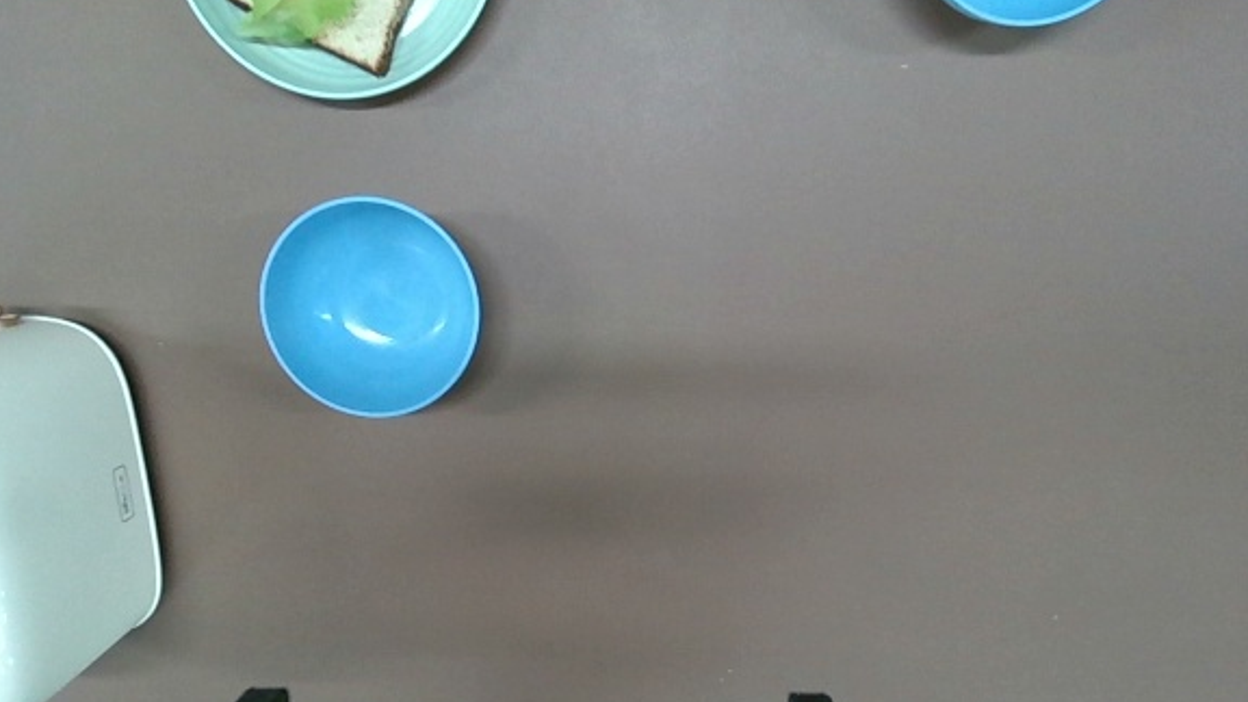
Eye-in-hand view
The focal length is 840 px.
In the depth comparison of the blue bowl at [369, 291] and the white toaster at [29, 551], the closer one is the white toaster.
